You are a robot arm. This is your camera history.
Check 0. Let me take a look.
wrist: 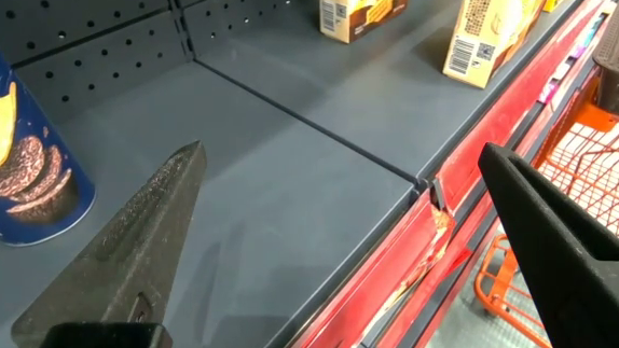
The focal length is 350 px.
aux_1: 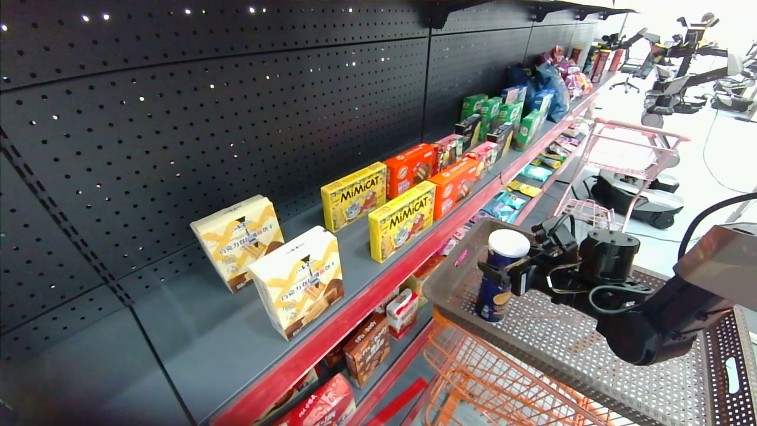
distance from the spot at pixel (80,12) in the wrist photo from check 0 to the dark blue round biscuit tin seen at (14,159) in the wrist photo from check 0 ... 160 millimetres
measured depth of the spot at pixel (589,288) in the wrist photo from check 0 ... 73 millimetres
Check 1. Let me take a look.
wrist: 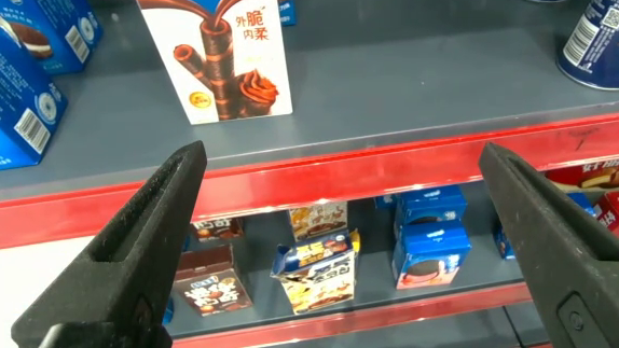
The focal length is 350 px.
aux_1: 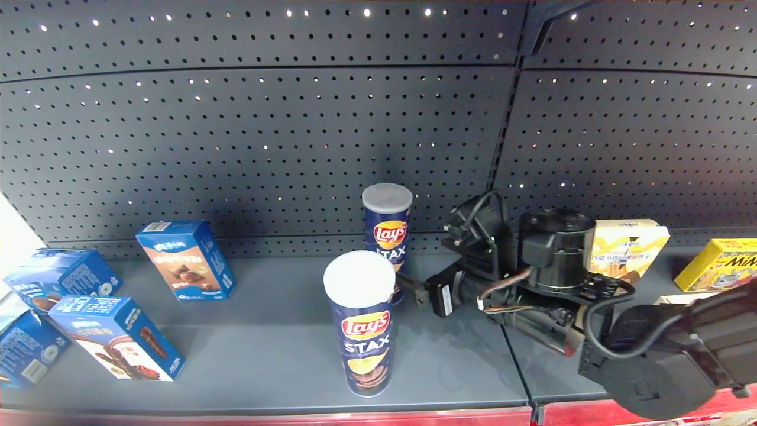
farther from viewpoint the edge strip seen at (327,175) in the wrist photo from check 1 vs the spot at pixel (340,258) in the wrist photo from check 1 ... The spot at pixel (340,258) in the wrist photo from check 1
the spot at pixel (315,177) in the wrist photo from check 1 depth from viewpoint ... 247 millimetres
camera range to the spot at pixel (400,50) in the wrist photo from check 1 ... 306 millimetres
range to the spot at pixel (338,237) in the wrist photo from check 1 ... 474 millimetres
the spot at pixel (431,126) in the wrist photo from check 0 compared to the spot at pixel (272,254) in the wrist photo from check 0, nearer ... The spot at pixel (272,254) in the wrist photo from check 0
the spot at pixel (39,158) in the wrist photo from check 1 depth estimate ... 256 millimetres
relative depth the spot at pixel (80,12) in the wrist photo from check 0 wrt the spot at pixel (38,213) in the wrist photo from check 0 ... 69 millimetres
